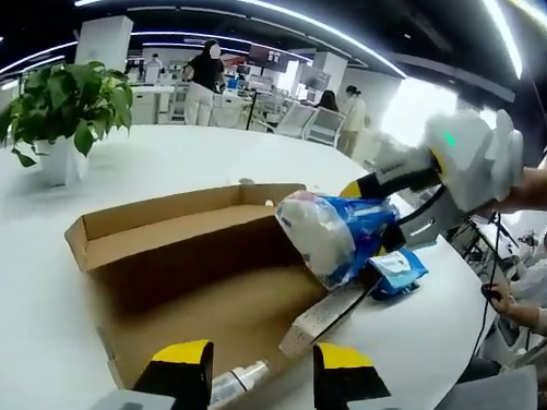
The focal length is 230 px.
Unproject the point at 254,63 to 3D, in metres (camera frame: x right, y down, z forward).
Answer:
(-0.222, -1.910, 2.657)

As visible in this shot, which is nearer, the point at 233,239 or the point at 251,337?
the point at 251,337

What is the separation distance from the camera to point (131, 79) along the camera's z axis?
3.797 metres

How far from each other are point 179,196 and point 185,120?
100.27 inches

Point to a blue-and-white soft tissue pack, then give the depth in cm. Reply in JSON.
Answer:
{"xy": [332, 233], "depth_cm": 17.7}

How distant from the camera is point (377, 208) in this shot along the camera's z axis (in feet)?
0.670

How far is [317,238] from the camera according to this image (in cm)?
18.5

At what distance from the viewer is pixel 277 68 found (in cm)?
278.8

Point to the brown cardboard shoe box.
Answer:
(166,221)

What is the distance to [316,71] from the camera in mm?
3101

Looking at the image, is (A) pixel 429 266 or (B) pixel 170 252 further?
(A) pixel 429 266

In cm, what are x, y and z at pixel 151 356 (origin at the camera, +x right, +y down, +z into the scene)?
(-12.6, 15.1, 17.3)

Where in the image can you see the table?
(2, 314)

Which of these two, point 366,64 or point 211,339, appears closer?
point 211,339

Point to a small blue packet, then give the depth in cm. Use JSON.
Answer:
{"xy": [397, 269], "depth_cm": 35.4}

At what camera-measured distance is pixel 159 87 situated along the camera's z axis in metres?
2.668

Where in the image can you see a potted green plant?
[68,108]

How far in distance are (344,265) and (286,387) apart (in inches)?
5.82

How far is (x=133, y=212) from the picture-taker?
30.3cm

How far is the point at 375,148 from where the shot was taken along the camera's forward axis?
3891 mm

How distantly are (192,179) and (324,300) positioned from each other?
41.9 cm

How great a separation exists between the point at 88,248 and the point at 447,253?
87.9cm
